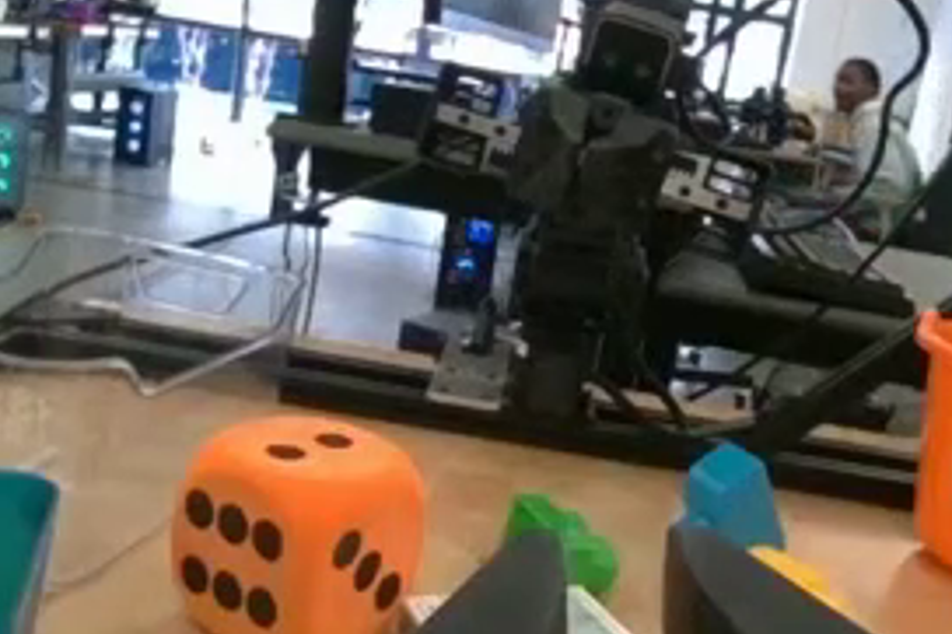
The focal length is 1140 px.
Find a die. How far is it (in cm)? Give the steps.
Location: (302, 492)
Edges: (173, 539), (421, 539)
Apparent span = 421 - 173 = 248 px
Physical span: about 10.2 cm
Depth = focal length * physical span / apparent span = 1140 * 10.2 / 248 = 46.9 cm
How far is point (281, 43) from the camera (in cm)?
518.7
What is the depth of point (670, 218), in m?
0.630
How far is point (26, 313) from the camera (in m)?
0.777
